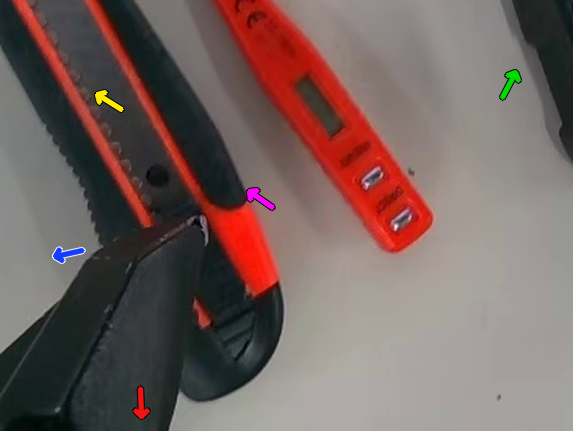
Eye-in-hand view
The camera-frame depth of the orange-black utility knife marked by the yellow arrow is 14.9 centimeters.
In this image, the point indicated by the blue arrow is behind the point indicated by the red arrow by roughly 8.3 centimeters.
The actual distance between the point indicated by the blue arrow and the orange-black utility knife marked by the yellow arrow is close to 4.2 centimeters.
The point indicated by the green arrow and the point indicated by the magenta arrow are 8.6 centimeters apart.
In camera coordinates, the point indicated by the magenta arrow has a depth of 17.1 centimeters.
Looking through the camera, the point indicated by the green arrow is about 17.7 centimeters away.
